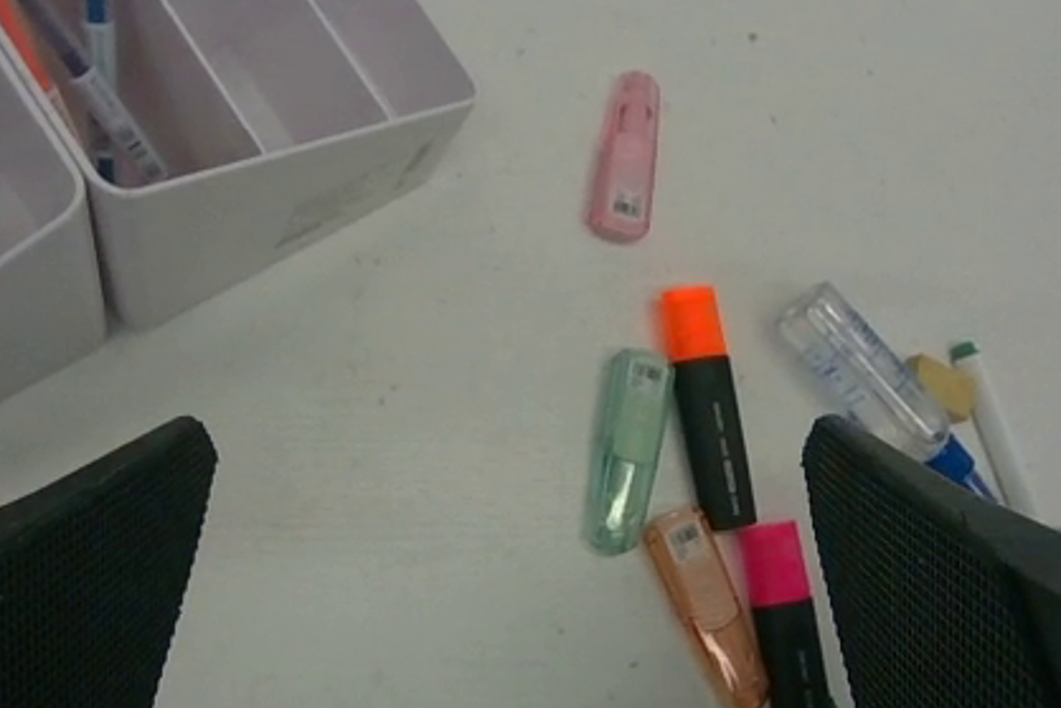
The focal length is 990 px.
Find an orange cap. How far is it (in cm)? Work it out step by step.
Position in the image: (691, 318)
Edges: (684, 286), (698, 356)
Size in the image = sqrt((698 - 684)**2 + (356 - 286)**2) = 71 px
Real size ~ 3.1 cm
Depth = focal length * real size / size in the image = 990 * 3.1 / 71 = 43.2 cm
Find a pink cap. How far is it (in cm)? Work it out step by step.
Position in the image: (775, 564)
Edges: (766, 524), (782, 601)
Size in the image = sqrt((782 - 766)**2 + (601 - 524)**2) = 79 px
Real size ~ 3.2 cm
Depth = focal length * real size / size in the image = 990 * 3.2 / 79 = 40.1 cm
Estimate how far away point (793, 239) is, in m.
0.478
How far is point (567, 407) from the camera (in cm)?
41.6
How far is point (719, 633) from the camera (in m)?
0.396
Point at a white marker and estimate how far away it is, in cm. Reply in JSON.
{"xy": [968, 356], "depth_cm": 48.2}
